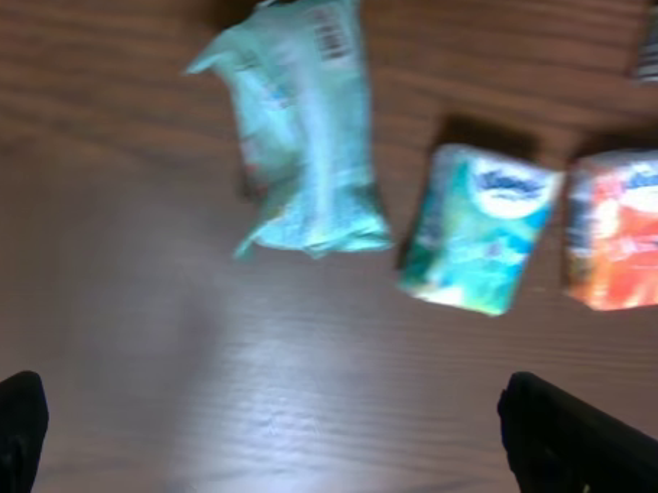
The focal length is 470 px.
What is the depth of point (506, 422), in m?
0.09
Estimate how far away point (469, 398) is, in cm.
27.4
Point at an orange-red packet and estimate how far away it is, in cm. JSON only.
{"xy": [645, 195], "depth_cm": 21.4}
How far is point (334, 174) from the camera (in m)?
0.20
